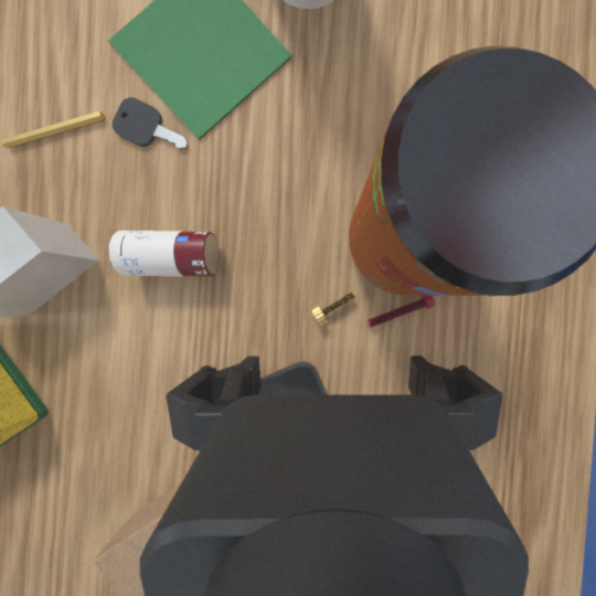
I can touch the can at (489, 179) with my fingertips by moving 44 millimeters to the right, 96 millimeters up and 64 millimeters back.
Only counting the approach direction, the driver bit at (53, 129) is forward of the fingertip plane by 46 millimeters.
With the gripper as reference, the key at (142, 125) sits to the left.
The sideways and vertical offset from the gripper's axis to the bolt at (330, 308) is 3 millimeters to the left and 31 millimeters up.
